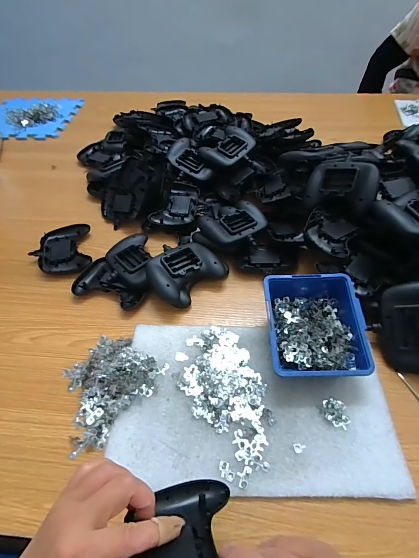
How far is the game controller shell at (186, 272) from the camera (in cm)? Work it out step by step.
Opposite edges: (155, 294), (209, 250)
Physical size ≈ 11.7 cm
Size in pixels = sqrt((209 - 155)^2 + (294 - 250)^2) = 70 px
Focal length ≈ 310 px
Depth = focal length * physical size / size in pixels = 310 * 11.7 / 70 = 51.8 cm
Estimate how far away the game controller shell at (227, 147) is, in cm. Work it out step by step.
Opposite edges: (207, 163), (248, 132)
Physical size ≈ 10.8 cm
Size in pixels = sqrt((248 - 207)^2 + (163 - 132)^2) = 51 px
Depth = focal length * physical size / size in pixels = 310 * 10.8 / 51 = 65.6 cm
